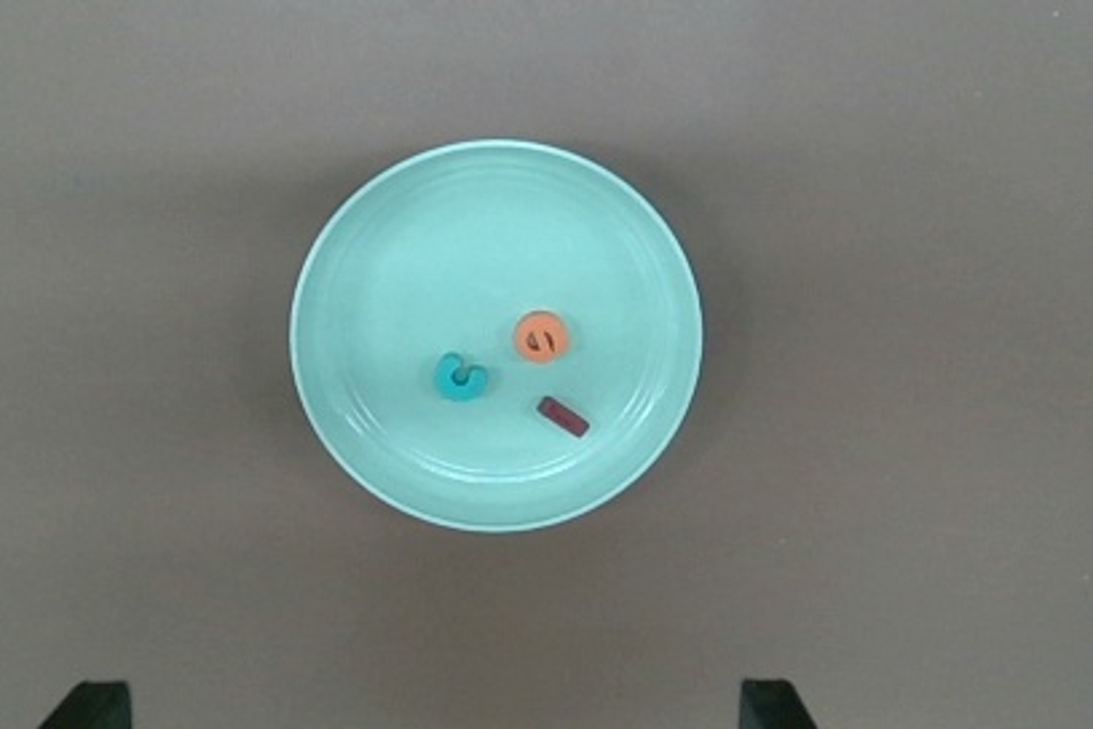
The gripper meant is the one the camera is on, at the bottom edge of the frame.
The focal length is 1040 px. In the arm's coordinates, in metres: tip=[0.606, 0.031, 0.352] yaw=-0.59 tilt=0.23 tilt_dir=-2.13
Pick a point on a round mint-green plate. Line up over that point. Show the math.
Round mint-green plate: pixel (462, 239)
Spot straight below the gripper: (475, 214)
Offset right in the image ≈ -0.007 m
Offset up in the image ≈ -0.012 m
Image right, in the arm's axes = (cos(yaw), sin(yaw)) = (cos(-0.59), sin(-0.59)) = (0.831, -0.556)
Image up, in the arm's axes = (-sin(yaw), cos(yaw)) = (0.556, 0.831)
Move = offset right * image right + offset up * image up = -0.007 * (0.831, -0.556) + (-0.012) * (0.556, 0.831) = (-0.012, -0.006) m
New position = tip + move = (0.606, 0.031) + (-0.012, -0.006) = (0.594, 0.025) m
Distance to move = sqrt((-0.012)^2 + (-0.006)^2) = 0.013 m
Lined up already (within 0.02 m)? 0.013 < 0.02, so yes
